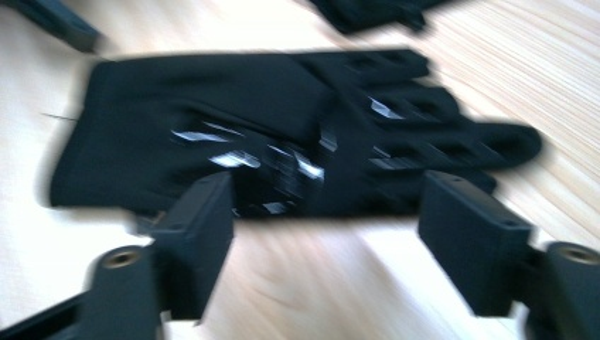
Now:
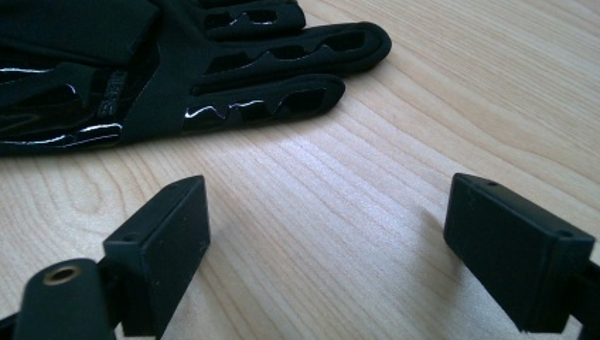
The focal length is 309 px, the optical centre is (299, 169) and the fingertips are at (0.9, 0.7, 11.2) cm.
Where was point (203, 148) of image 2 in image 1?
[363, 229]
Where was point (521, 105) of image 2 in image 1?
out of view
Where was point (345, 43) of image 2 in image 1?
[500, 142]
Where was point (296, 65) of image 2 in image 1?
[456, 160]
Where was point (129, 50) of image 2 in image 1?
[302, 126]
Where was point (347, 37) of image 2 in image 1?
[502, 136]
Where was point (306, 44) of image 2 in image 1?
[463, 140]
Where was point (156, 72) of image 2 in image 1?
[333, 155]
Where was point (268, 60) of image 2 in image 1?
[429, 152]
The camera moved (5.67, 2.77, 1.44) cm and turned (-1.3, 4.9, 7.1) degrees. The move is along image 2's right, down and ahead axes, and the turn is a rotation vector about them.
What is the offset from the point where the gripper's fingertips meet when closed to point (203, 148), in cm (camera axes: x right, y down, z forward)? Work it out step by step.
In image 1: (363, 229)
Lens distortion: small
Without the rotation = (363, 229) rotated by (1.3, -4.9, -7.1) degrees = (342, 214)
Shift in x = 342 − 203 = 139 px
Pixels from centre = 342 − 299 = 43 px
Depth = (focal length × move right − pixels from centre × move ahead) / shift = (309 × 5.67 − 43 × 1.44) / 139 = (1752.03 − 61.92) / 139 = 1690.11 / 139 = 12.2 cm
Right of the camera = (x − centre x) × depth / focal length = (203 − 299) × 12.2 / 309 = -3.8 cm
Down from the camera = (y − centre y) × depth / focal length = (148 − 169) × 12.2 / 309 = -0.8 cm
From the fingertips = (right, down, depth) − fingertips = (-3.8, -0.8, 12.2) − (0.9, 0.7, 11.2) = (-4.7, -1.5, 1.0) cm
Between the fingers? maybe
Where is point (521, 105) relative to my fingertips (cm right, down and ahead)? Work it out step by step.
In image 1: out of view, so can't triangulate
Depth ≈ 12.9 cm
Right of the camera = (x − centre x) × depth / focal length = (521 − 299) × 12.9 / 309 = 9.3 cm
Down from the camera = (y − centre y) × depth / focal length = (105 − 169) × 12.9 / 309 = -2.7 cm
From the fingertips = (right, down, depth) − fingertips = (9.3, -2.7, 12.9) − (0.9, 0.7, 11.2) = (8.4, -3.4, 1.7) cm
Between the fingers? no
